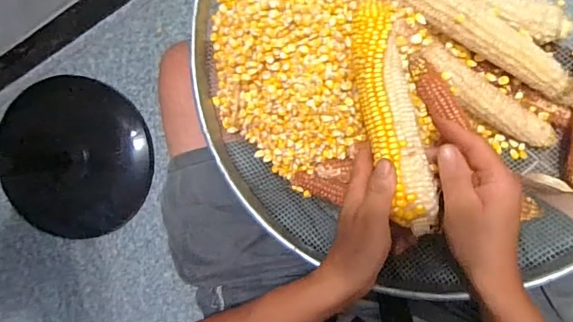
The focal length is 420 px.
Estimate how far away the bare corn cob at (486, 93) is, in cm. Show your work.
Endpoints: (420, 51), (551, 146)
True size ≈ 17.9 cm
Size in the image = √((551 − 420)² + (146 − 51)²) = 162 px
Depth = focal length × true size / size in the image = 420 × 17.9 / 162 = 46.4 cm
